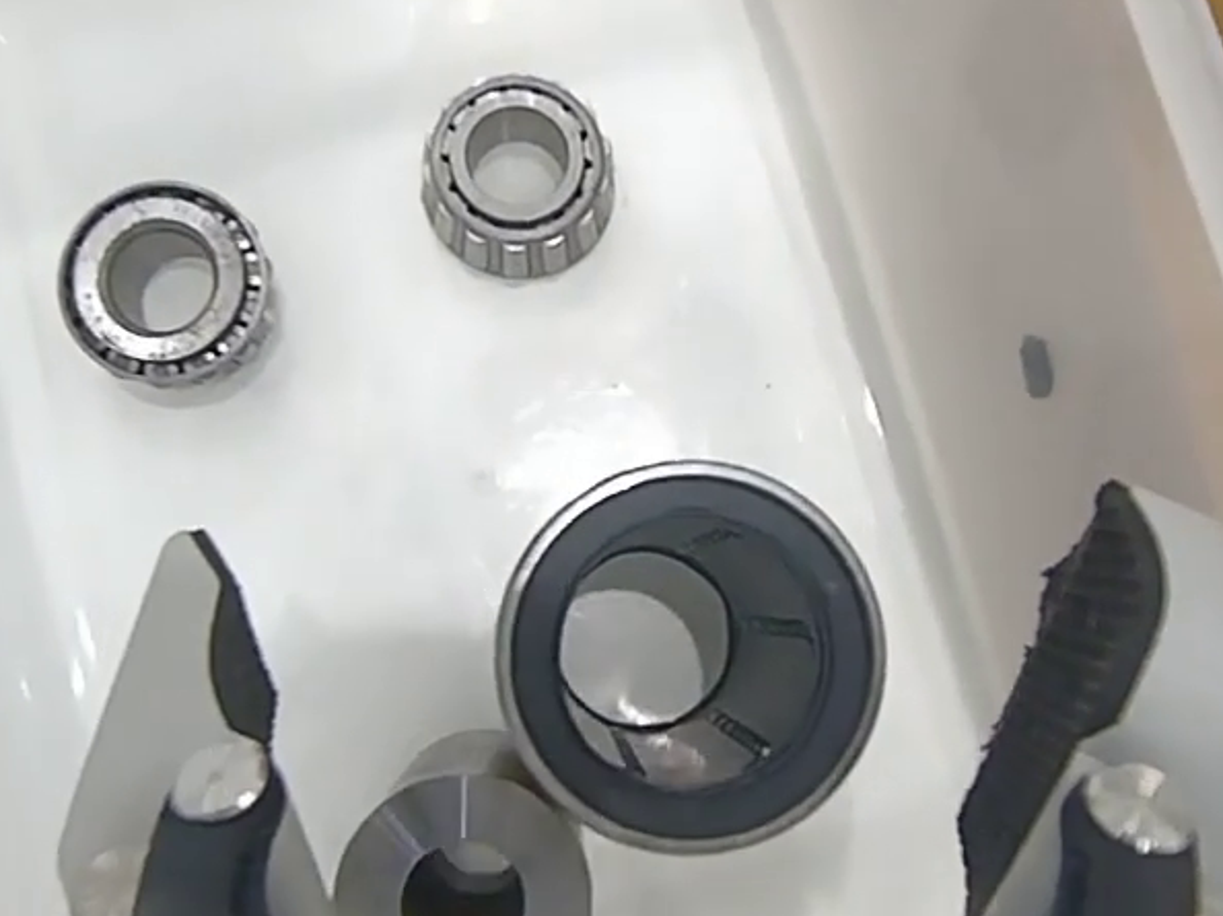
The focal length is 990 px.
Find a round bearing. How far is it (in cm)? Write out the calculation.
Pixel: (167, 283)
Opposite edges: (60, 286), (270, 286)
Apparent size = 270 - 60 = 210 px
True size ≈ 3.7 cm
Distance from the camera = focal length · true size / apparent size = 990 · 3.7 / 210 = 17.4 cm
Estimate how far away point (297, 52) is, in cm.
19.9
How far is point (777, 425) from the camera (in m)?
0.201
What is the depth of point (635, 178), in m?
0.202
